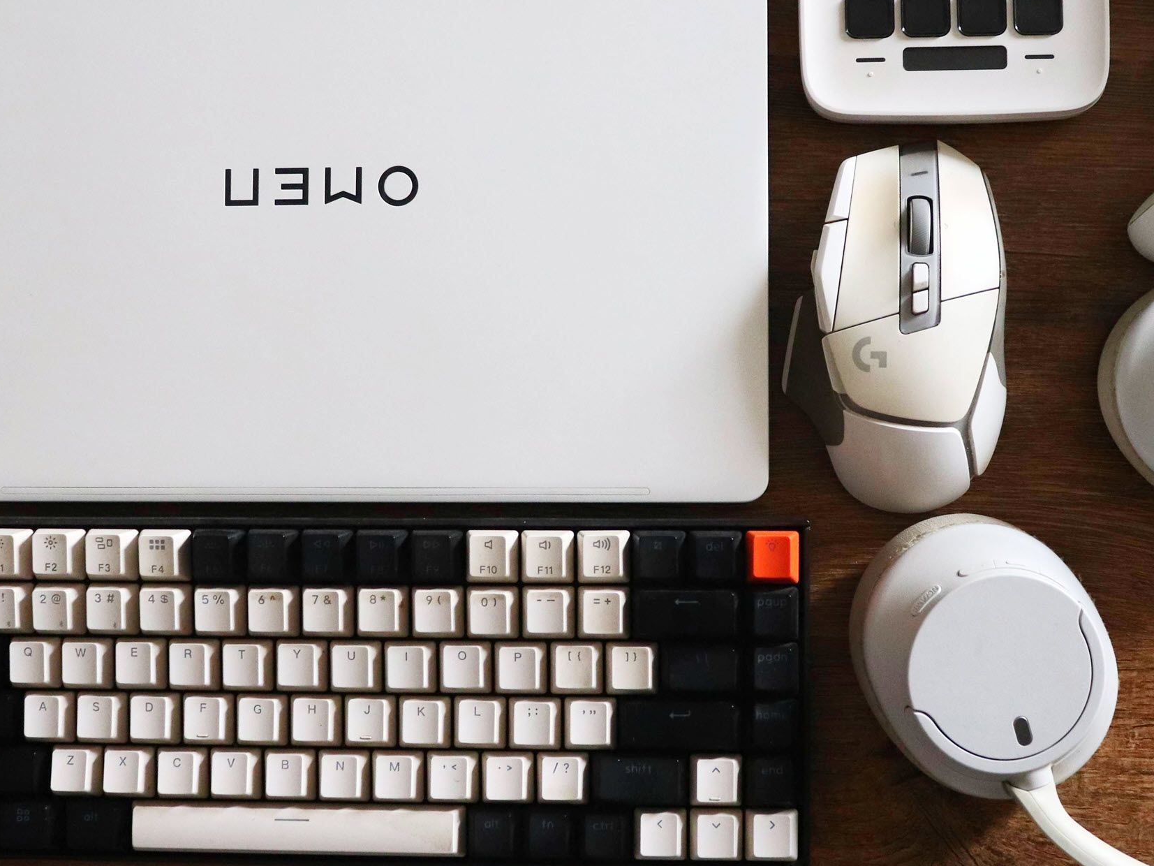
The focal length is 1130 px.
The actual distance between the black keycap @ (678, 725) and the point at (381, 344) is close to 0.177 m.
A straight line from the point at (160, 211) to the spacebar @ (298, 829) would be 0.233 m long.
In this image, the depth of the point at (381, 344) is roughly 0.421 m.
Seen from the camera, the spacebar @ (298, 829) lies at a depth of 0.401 m.
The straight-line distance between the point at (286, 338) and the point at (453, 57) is 0.122 m.
